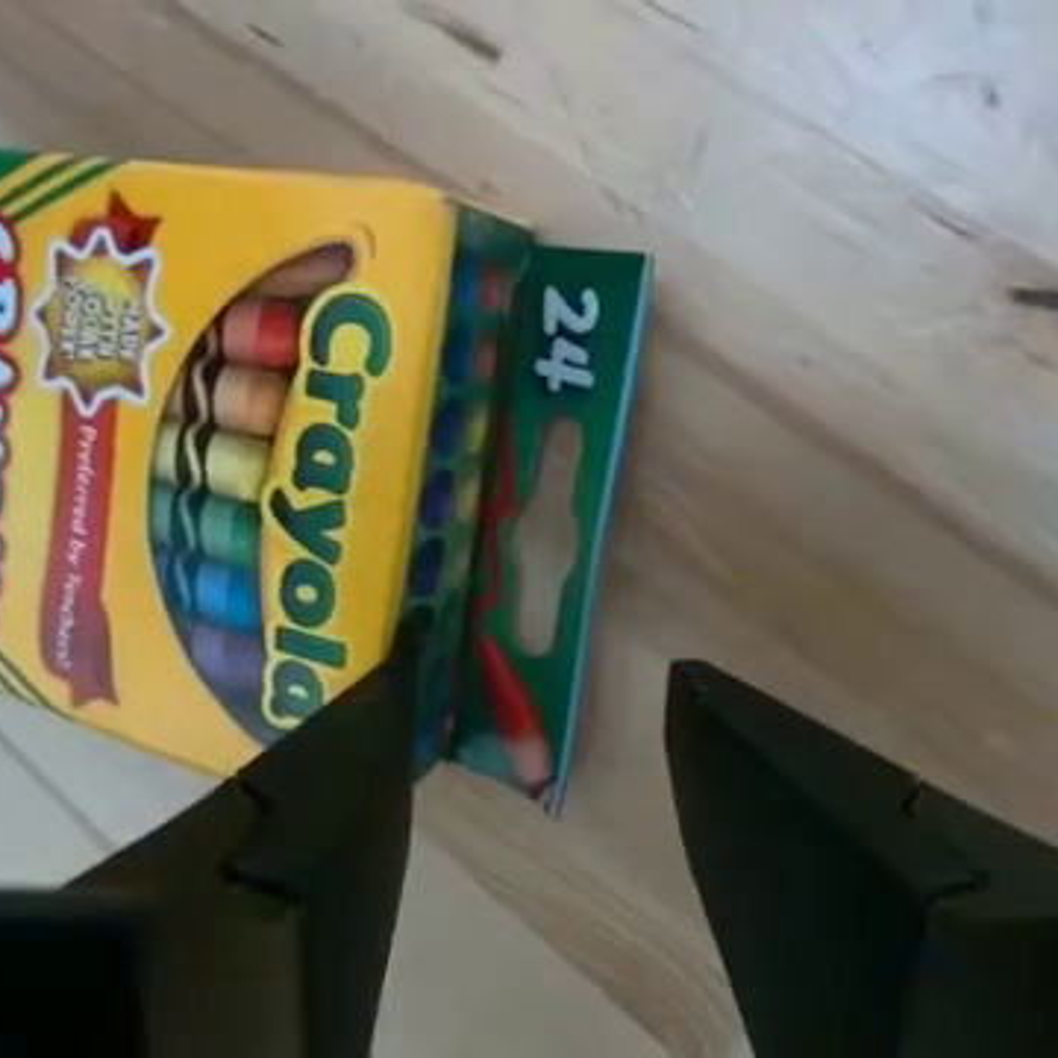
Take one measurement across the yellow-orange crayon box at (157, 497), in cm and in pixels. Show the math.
Physical size ≈ 7.1 cm
Opposite edges: (138, 744), (184, 164)
Apparent size = √((184 - 138)² + (744 - 164)²) = 582 px
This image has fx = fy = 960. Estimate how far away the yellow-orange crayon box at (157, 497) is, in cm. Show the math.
Distance = focal length × physical size / apparent size = 960 × 7.1 / 582 = 11.7 cm
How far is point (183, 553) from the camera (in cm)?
11.5
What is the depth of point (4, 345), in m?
0.123
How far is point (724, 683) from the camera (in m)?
0.096
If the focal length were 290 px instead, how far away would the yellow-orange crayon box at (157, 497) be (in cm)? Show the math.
Distance = focal length × physical size / apparent size = 290 × 7.1 / 582 = 3.5 cm
